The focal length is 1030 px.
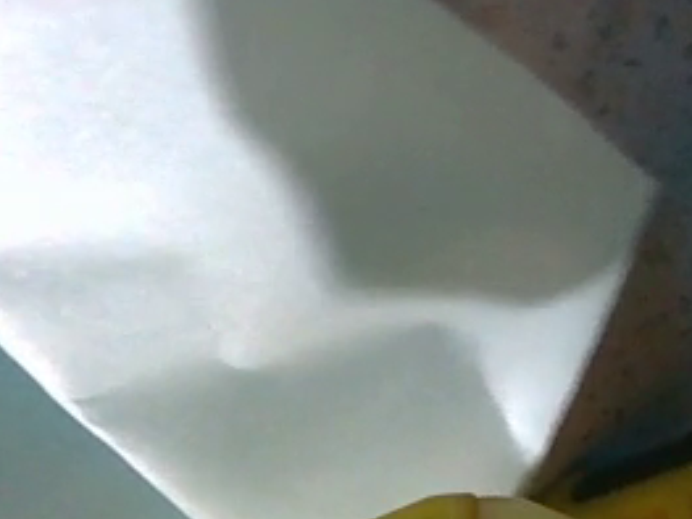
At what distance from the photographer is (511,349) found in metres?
0.116

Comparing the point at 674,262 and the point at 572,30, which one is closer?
the point at 572,30

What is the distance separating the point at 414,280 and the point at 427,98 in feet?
0.063

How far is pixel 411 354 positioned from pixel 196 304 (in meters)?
0.025

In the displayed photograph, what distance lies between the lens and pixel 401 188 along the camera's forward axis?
106 millimetres

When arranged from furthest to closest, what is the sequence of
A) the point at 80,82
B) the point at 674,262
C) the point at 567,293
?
the point at 674,262 > the point at 567,293 > the point at 80,82

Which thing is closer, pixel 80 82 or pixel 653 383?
pixel 80 82

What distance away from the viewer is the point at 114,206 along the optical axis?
3.69 inches

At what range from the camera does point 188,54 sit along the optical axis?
0.092m

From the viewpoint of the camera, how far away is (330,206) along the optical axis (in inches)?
4.03

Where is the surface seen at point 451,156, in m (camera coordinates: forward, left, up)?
(0.108, -0.011, 0.011)

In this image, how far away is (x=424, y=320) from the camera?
0.112 metres

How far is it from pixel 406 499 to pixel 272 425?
0.071 ft

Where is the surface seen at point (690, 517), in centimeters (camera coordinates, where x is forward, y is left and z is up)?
(13.1, -4.5, -3.3)

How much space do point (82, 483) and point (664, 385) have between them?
0.094 meters

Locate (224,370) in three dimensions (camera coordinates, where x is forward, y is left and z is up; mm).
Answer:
(105, 12, -11)

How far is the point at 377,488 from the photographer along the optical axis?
120 millimetres

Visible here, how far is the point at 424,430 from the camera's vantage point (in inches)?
4.63

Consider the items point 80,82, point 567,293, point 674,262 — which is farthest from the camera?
point 674,262

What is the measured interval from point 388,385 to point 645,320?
0.057 m

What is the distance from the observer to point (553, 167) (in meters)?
0.115
